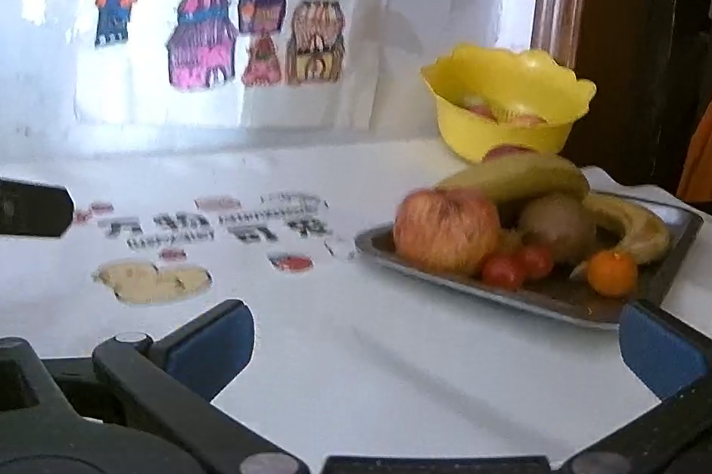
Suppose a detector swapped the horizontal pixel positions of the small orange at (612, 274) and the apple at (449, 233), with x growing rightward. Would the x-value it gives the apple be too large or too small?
Too large
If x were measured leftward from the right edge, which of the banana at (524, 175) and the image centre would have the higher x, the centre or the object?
The centre
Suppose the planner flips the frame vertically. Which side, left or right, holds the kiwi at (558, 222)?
Right
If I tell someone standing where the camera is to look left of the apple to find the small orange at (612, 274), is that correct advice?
No
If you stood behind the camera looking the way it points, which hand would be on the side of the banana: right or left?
Right
